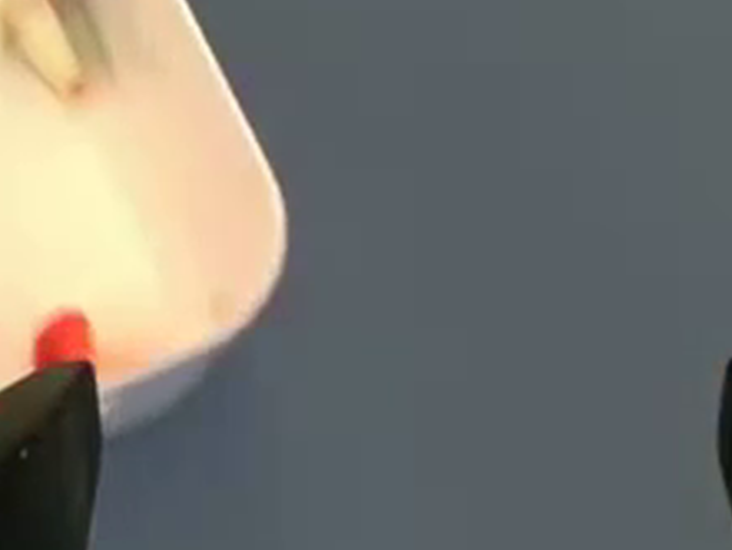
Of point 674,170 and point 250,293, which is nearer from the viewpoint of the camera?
point 250,293

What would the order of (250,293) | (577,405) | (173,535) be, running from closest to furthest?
(250,293)
(173,535)
(577,405)

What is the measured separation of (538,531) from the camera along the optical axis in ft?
0.88

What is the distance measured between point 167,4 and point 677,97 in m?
0.16

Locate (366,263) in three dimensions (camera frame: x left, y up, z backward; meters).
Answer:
(0.000, 0.003, -0.281)

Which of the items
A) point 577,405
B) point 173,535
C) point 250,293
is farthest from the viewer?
point 577,405

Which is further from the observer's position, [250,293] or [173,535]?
[173,535]

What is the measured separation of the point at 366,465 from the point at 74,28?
132 millimetres

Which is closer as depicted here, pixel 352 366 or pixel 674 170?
pixel 352 366

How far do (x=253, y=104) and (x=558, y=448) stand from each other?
12.1 cm

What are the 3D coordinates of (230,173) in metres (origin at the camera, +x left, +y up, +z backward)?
(0.027, 0.020, -0.213)

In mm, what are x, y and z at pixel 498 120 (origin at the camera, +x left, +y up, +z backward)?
(-36, 43, -300)

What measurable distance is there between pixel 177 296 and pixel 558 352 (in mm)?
99

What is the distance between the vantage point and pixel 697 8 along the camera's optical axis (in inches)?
12.69

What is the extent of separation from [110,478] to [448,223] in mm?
109

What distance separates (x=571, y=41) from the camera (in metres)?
0.31

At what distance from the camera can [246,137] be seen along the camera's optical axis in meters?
0.20

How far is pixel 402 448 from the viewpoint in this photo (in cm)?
26.8

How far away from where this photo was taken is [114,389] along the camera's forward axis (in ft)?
0.61

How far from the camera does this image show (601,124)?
305mm

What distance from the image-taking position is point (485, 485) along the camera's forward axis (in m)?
0.27

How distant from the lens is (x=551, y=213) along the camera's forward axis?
294 millimetres

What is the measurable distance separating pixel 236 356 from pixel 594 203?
10.7 centimetres
